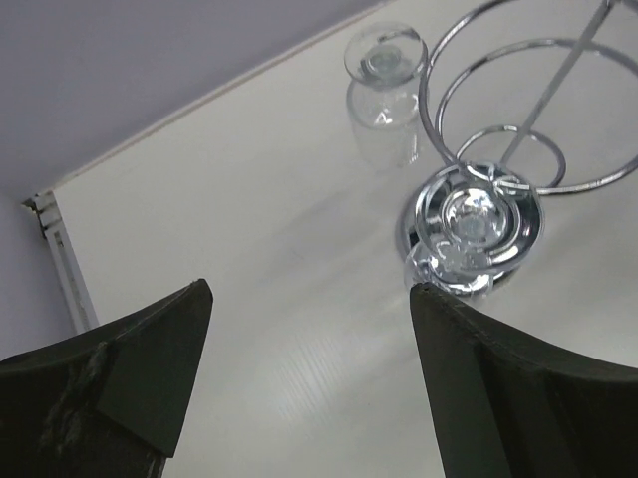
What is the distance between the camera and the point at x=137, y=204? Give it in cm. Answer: Close to 53.4 cm.
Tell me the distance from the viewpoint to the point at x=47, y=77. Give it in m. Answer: About 0.450 m.
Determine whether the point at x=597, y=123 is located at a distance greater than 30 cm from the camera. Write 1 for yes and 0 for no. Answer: 1
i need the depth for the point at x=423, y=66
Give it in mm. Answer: The point at x=423, y=66 sits about 277 mm away.
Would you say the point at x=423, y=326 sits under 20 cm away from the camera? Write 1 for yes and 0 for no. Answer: 1
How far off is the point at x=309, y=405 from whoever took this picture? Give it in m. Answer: The depth is 0.424 m.
